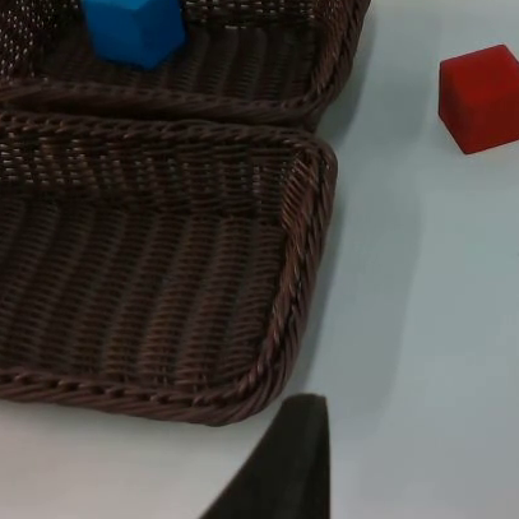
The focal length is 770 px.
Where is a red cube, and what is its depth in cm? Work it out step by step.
Position in the image: (486, 88)
Edges: (474, 53), (499, 144)
Apparent span = √((499 - 474)² + (144 - 53)²) = 94 px
True span ≈ 6.4 cm
Distance from the camera = focal length · true span / apparent span = 770 · 6.4 / 94 = 52.4 cm
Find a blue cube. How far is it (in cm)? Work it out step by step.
Position in the image: (131, 12)
Edges: (90, 32), (180, 8)
Apparent span = √((180 - 90)² + (32 - 8)²) = 93 px
True span ≈ 6.9 cm
Distance from the camera = focal length · true span / apparent span = 770 · 6.9 / 93 = 57.1 cm
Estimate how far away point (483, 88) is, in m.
0.513
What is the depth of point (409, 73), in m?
0.604
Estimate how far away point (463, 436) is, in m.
0.405
